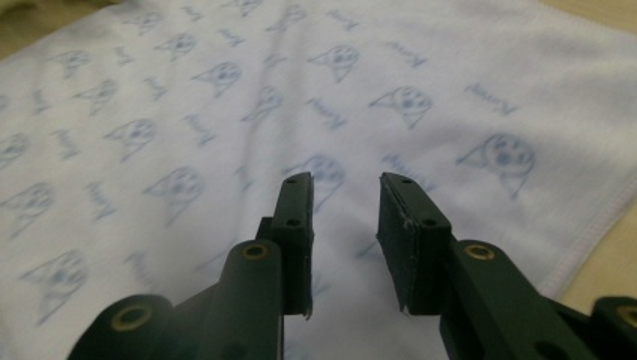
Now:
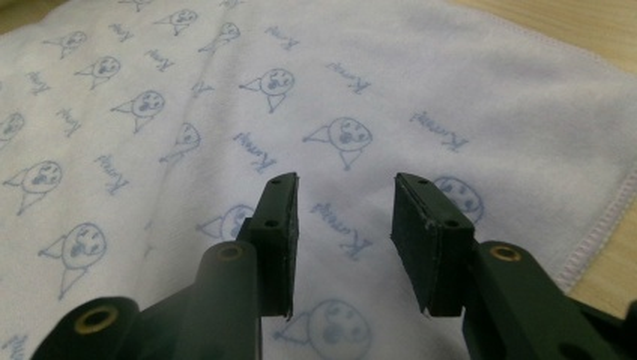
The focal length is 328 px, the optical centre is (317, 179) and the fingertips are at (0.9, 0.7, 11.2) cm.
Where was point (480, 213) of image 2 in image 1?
[531, 165]
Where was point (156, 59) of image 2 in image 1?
[228, 36]
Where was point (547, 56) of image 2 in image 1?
[591, 37]
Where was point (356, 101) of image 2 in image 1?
[415, 74]
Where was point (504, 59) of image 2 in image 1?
[550, 39]
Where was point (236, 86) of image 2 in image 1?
[304, 60]
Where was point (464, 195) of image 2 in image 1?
[517, 150]
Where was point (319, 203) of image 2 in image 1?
[388, 155]
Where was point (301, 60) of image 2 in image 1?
[362, 39]
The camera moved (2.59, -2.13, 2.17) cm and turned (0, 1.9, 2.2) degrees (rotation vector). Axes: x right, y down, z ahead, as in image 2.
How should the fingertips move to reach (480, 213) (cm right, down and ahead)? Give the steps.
In image 1: (531, 165)
Lens distortion: small
With the camera's turn undone = (531, 165) rotated by (0, -1.9, -2.2) degrees = (515, 157)
Parallax in y = 157 - 213 = -56 px
Pixels from centre = 157 - 179 = -22 px
Depth = (focal length * move down - pixels from centre * move ahead) / parallax = (328 * (-2.13) - (-22) * 2.17) / (-56) = (-698.64 - (-47.74)) / (-56) = -650.9 / (-56) = 11.6 cm
Right of the camera = (x - centre x) * depth / focal length = (480 - 317) * 11.6 / 328 = 5.8 cm
Down from the camera = (y - centre y) * depth / focal length = (213 - 179) * 11.6 / 328 = 1.2 cm
From the fingertips = (right, down, depth) - fingertips = (5.8, 1.2, 11.6) - (0.9, 0.7, 11.2) = (4.9, 0.5, 0.4) cm
Is that point where the fingertips would close? maybe
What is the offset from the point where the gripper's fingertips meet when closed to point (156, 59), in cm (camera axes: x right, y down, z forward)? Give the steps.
In image 1: (228, 36)
Lens distortion: small
With the camera's turn undone = (228, 36) rotated by (0, -1.9, -2.2) degrees = (211, 38)
Parallax in x = 211 - 156 = 55 px
Pixels from centre = 211 - 317 = -106 px
Depth = (focal length * move right - pixels from centre * move ahead) / parallax = (328 * 2.59 - (-106) * 2.17) / 55 = (849.52 - (-230.02)) / 55 = 1079.54 / 55 = 19.6 cm
Right of the camera ~ -9.7 cm
Down from the camera ~ -7.3 cm
From the fingertips = (right, down, depth) - fingertips = (-9.7, -7.3, 19.6) - (0.9, 0.7, 11.2) = (-10.6, -8.0, 8.4) cm
Is that point where the fingertips would close? no
